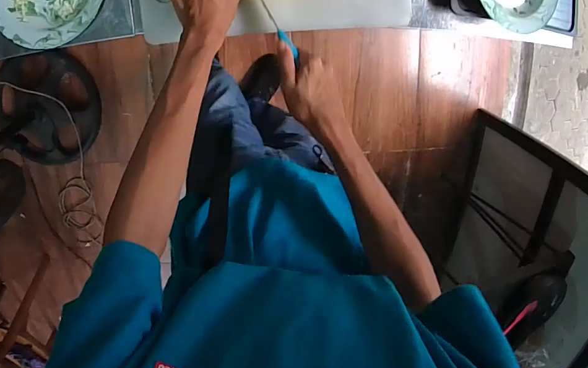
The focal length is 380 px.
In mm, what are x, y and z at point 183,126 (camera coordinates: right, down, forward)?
(-116, -60, 384)

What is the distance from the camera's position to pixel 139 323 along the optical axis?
0.877 ft

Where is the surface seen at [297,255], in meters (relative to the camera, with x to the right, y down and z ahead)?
(0.006, 0.088, 0.463)

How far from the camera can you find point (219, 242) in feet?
1.513

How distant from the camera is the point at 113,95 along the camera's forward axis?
3.957ft

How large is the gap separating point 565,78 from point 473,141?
0.771 meters

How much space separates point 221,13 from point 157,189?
22.7 centimetres

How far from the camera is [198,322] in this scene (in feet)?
0.957

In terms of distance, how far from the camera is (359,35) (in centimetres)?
127.2

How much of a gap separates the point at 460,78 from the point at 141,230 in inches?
55.29

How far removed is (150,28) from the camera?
0.467 meters

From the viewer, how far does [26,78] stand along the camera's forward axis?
1093mm

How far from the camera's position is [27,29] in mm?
417

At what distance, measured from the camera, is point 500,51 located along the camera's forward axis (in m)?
1.367

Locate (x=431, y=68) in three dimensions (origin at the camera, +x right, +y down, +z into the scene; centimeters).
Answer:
(54.7, -42.1, 135.2)
